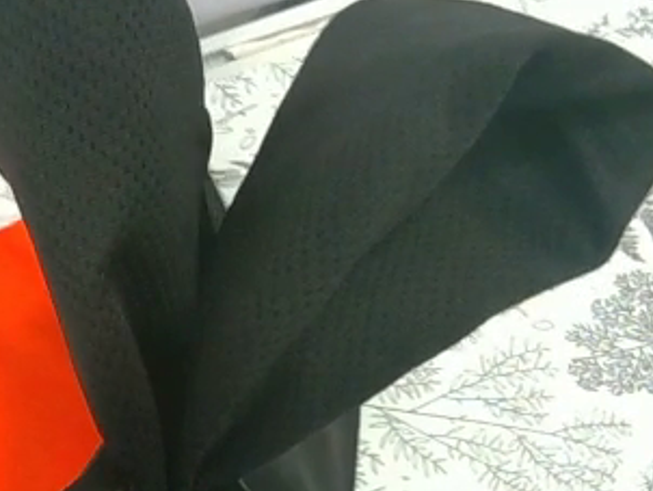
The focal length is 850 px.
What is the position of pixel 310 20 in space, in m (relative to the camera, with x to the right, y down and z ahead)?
(-0.010, -0.117, 0.461)

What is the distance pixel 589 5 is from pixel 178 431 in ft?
1.318

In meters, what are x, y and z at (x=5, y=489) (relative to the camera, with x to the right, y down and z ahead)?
(-0.133, 0.101, 0.330)

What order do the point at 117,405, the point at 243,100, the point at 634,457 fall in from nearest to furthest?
the point at 117,405, the point at 634,457, the point at 243,100

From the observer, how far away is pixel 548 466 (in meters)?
0.393

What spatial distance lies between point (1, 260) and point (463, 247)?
304 mm

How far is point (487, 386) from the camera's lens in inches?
15.87

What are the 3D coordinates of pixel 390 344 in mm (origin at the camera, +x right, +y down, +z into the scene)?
(8, 13, 110)

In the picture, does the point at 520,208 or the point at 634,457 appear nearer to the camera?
the point at 520,208

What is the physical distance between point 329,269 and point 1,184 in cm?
38.1

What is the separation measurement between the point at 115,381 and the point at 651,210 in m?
0.367

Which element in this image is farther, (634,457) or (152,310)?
(634,457)

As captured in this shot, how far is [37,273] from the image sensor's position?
0.367m

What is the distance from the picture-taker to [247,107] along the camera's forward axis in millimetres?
445

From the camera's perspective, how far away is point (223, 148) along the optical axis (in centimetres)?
43.8

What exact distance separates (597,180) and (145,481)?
7.2 centimetres

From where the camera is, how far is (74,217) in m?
0.100

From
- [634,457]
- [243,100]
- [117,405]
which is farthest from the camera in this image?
[243,100]

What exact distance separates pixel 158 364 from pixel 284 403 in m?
0.017

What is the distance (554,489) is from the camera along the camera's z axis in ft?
1.280

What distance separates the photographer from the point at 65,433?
0.341 m

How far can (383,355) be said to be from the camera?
111mm

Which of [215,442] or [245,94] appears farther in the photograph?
[245,94]
